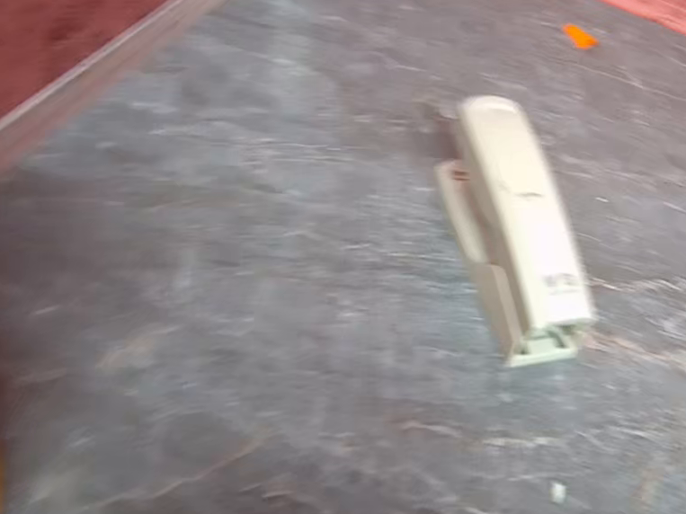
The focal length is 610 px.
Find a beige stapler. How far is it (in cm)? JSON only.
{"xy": [520, 227], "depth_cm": 22.4}
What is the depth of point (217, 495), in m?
0.181
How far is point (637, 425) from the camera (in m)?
0.229
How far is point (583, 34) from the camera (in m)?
0.415
